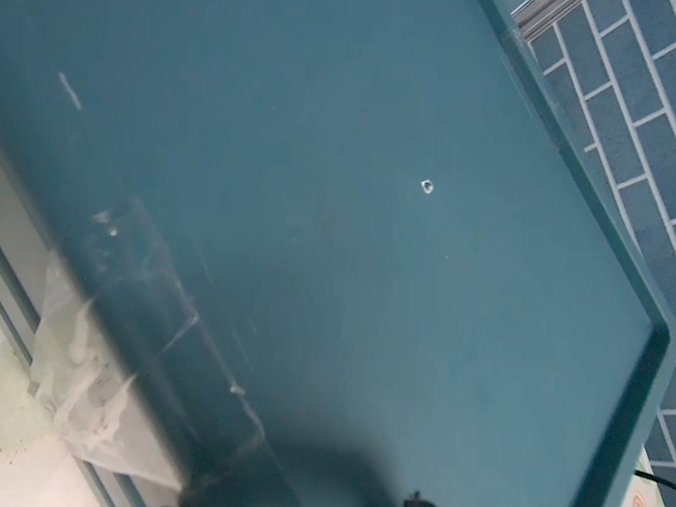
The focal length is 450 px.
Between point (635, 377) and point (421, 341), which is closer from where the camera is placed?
point (421, 341)

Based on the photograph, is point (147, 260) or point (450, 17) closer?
point (147, 260)

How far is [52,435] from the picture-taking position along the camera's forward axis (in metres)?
0.24

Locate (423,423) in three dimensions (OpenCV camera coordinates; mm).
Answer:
(20, 38, 112)

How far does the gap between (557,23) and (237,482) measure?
2.588 ft

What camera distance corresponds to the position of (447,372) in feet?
0.40

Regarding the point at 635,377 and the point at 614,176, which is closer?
the point at 635,377

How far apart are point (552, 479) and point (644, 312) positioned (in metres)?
0.10

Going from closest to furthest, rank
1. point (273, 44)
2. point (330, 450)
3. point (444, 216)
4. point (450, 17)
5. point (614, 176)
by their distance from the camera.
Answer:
1. point (330, 450)
2. point (273, 44)
3. point (444, 216)
4. point (450, 17)
5. point (614, 176)

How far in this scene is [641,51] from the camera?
0.62 m

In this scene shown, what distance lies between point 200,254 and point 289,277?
2.1 centimetres

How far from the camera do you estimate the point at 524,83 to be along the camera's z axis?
18.9 centimetres

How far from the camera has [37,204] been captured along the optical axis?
72mm

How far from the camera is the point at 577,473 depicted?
14.4 cm

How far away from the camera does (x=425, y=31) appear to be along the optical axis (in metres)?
0.16

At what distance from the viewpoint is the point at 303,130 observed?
11.4 centimetres

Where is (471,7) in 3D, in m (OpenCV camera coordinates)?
(0.052, -0.092, 0.184)

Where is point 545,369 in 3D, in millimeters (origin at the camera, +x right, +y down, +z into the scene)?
(63, 34, 148)

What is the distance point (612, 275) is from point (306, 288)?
14.3 centimetres

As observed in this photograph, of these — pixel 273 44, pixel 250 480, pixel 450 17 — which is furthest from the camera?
pixel 450 17

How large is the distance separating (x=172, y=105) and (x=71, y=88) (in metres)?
0.02

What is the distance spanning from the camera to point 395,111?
5.42 inches

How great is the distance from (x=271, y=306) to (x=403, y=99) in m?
0.08
